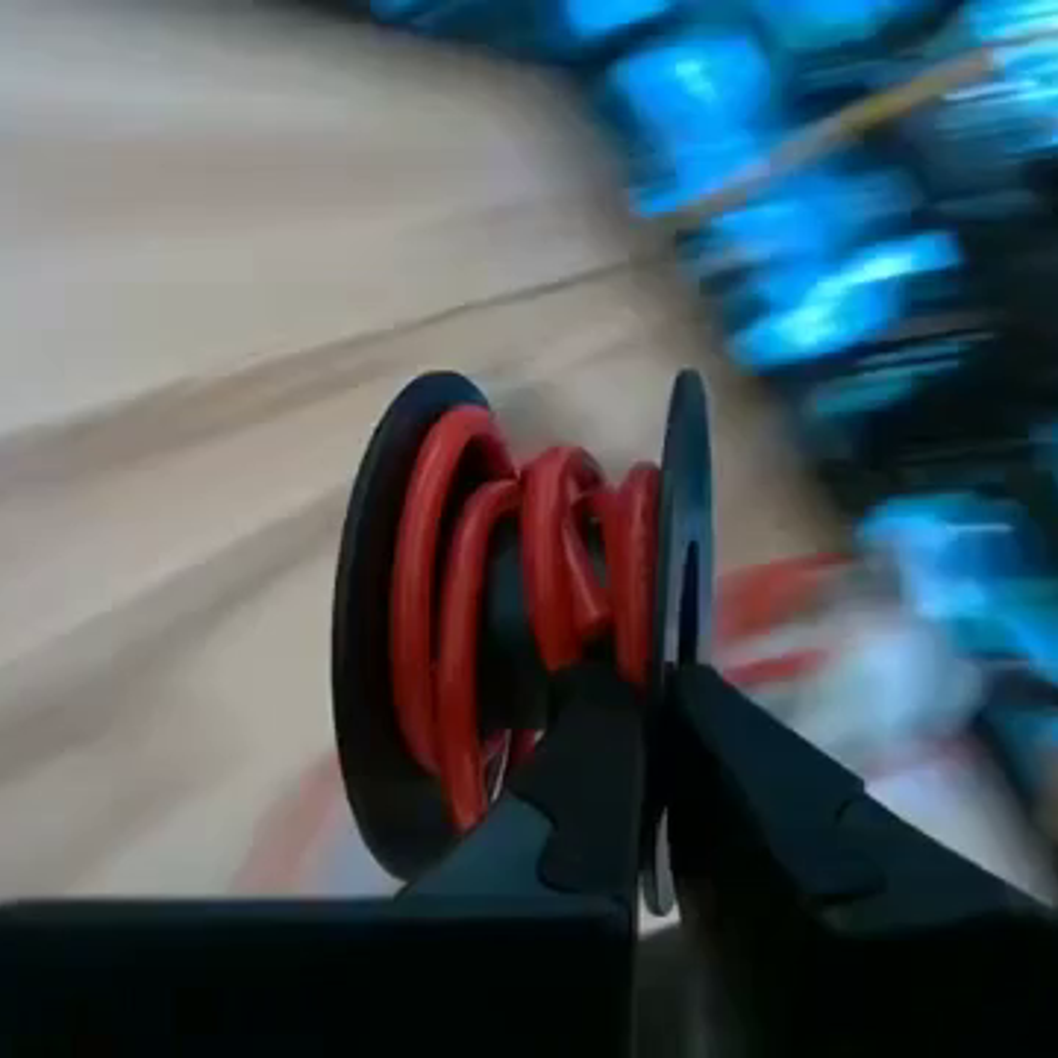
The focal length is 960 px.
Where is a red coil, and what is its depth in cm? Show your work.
Pixel: (556, 495)
Endpoints: (393, 614), (651, 628)
Apparent span = √((651 - 393)² + (628 - 614)²) = 258 px
Physical span ≈ 2.9 cm
Distance = focal length · physical span / apparent span = 960 · 2.9 / 258 = 10.8 cm
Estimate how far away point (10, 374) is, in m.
0.23
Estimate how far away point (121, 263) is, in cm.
27.7
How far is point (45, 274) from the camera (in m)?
0.25
